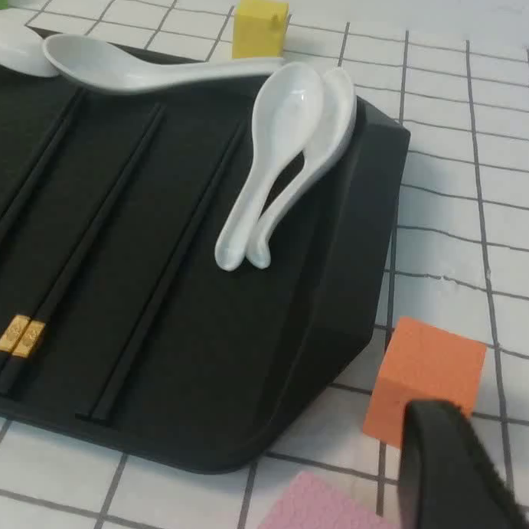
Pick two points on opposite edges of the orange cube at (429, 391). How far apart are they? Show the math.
Actual size ≈ 3.7 cm
Opposite edges: (378, 374), (475, 406)
Apparent size = √((475 - 378)² + (406 - 374)²) = 102 px
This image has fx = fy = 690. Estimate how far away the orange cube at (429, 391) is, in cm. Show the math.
Depth = focal length · actual size / apparent size = 690 · 3.7 / 102 = 25.0 cm
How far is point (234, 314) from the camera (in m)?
0.328
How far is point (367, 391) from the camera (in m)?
0.301
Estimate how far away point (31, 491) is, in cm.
25.9
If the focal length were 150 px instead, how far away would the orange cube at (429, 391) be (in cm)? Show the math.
Depth = focal length · actual size / apparent size = 150 · 3.7 / 102 = 5.4 cm
